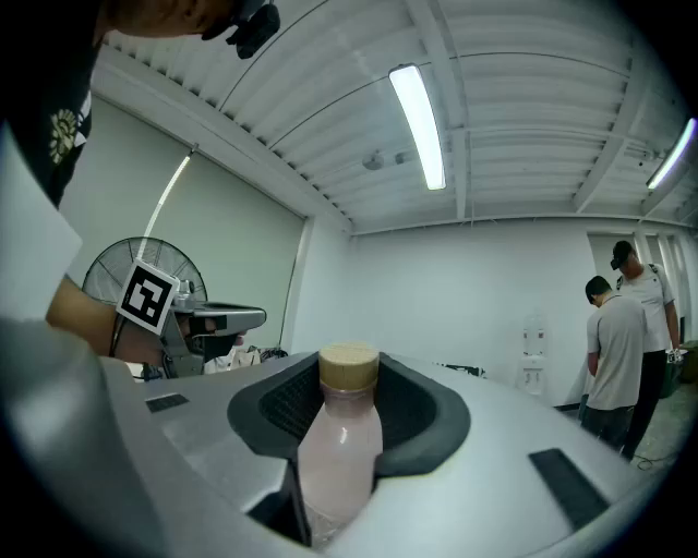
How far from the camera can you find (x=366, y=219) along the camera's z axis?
2.981 metres

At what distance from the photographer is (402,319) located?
7.896ft

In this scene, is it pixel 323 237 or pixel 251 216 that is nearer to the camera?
pixel 251 216

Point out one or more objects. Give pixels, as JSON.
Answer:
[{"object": "small pale-pink bottle", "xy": [337, 452]}]

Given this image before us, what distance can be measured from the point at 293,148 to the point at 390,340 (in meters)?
2.917

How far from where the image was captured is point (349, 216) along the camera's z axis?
2.967 meters

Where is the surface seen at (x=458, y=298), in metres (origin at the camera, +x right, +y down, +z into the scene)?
(1.551, 0.316, 2.050)

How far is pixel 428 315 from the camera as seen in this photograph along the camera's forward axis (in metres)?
2.223

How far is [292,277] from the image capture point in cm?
236.5

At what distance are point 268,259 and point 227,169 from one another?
4.201 ft

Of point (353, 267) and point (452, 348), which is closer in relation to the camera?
point (452, 348)

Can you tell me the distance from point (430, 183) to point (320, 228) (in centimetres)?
168.9

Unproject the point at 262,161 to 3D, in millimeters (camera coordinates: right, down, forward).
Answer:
(-968, -1295, 1545)

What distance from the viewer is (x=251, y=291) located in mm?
1911

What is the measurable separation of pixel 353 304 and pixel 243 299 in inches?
69.99

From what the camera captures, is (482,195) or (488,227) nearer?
(482,195)

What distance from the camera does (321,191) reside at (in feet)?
7.700

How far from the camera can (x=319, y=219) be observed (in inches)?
99.42
